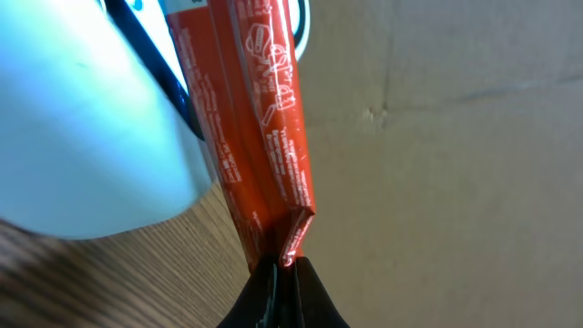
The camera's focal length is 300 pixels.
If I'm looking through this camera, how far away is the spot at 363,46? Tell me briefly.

Close to 20.3 centimetres.

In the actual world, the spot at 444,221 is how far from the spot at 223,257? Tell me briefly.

~22.4 centimetres

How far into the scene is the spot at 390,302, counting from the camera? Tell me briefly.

41.7 centimetres, roughly.

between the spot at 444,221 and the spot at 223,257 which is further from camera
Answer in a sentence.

The spot at 444,221 is further.

